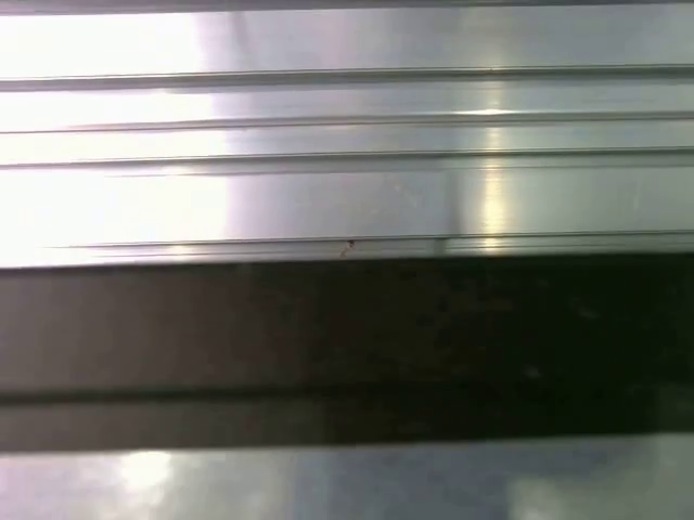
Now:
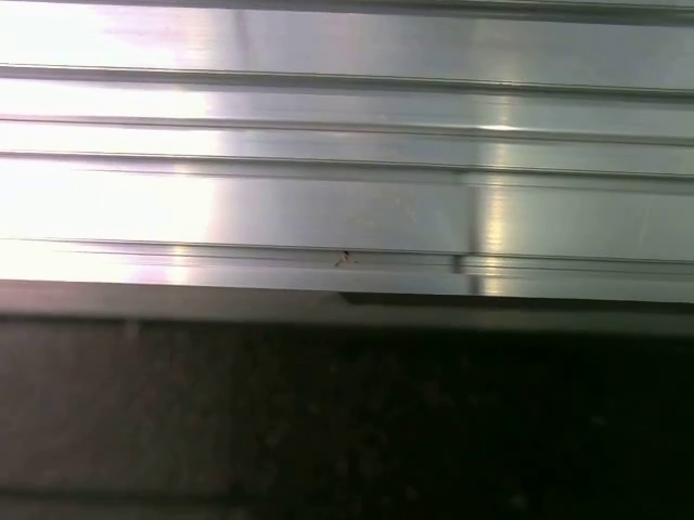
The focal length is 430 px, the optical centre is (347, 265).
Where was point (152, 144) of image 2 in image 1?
[154, 148]
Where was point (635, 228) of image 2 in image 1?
[627, 202]
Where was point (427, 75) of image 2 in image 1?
[418, 64]
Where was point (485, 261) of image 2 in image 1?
[483, 242]
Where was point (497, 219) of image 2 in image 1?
[490, 201]
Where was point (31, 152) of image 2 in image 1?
[39, 162]
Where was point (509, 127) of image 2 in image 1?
[501, 111]
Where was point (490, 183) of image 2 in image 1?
[483, 166]
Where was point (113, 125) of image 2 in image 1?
[115, 131]
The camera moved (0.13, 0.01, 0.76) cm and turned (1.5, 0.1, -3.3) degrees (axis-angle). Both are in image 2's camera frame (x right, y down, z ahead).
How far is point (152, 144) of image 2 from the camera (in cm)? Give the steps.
Match in image 1: (154, 148)
Lens distortion: small
Corrected for the turn = (154, 148) rotated by (-1.5, -0.1, 3.3) degrees = (161, 149)
Shift in x = 161 − 152 = 9 px, too small to triangulate
Estimated depth ≈ 19.9 cm
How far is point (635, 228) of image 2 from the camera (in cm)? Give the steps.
Match in image 1: (627, 202)
Lens distortion: small
Corrected for the turn = (627, 202) rotated by (-1.5, -0.1, 3.3) degrees = (628, 230)
Shift in x = 628 − 635 = -7 px, too small to triangulate
Estimated depth ≈ 20.6 cm
